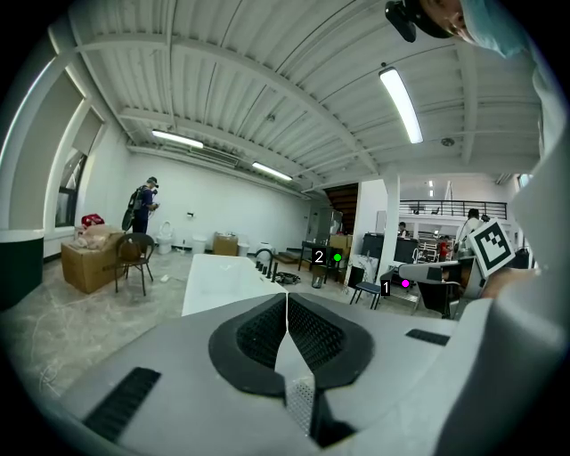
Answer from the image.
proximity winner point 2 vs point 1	point 1
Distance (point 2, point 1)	1.66 m
